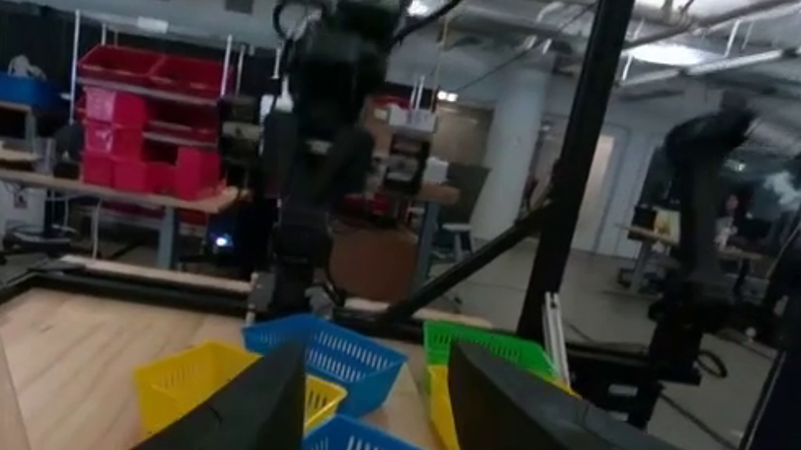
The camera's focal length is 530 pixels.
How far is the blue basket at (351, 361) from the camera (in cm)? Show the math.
True size ≈ 16.6 cm
Edges: (254, 325), (389, 392)
Size in pixels = √((389 − 254)² + (392 − 325)²) = 151 px
Depth = focal length × true size ÷ size in pixels = 530 × 16.6 ÷ 151 = 58.3 cm
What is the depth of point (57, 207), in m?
3.857
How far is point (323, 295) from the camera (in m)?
0.802
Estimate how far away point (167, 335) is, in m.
0.667
